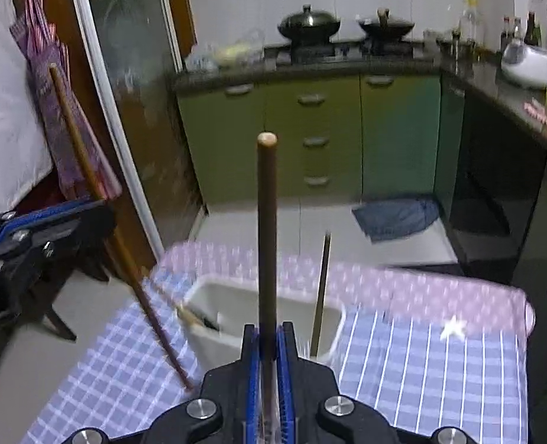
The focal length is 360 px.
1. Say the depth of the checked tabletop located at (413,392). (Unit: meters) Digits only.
0.373
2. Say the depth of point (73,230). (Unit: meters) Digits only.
0.142
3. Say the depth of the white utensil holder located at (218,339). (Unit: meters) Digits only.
0.288
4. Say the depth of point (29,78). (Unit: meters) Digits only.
1.057
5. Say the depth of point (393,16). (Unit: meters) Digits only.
1.811
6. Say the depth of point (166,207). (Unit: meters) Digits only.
1.605
